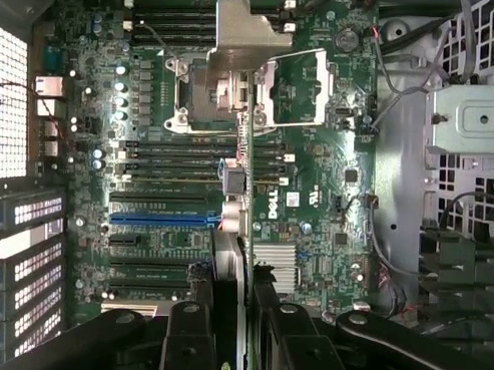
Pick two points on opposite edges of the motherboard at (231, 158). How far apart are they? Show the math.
Actual size ~ 29.2 cm
Edge pixels: (56, 161), (373, 156)
Apparent size = sqrt((373 - 56)**2 + (161 - 156)**2) = 317 px
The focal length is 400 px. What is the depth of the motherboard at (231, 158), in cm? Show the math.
Depth = focal length * actual size / apparent size = 400 * 29.2 / 317 = 36.8 cm
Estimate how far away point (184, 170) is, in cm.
36.3
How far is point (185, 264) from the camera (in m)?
0.365
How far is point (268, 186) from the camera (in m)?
0.362
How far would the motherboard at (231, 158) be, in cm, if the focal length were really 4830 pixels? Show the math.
Depth = focal length * actual size / apparent size = 4830 * 29.2 / 317 = 444.9 cm
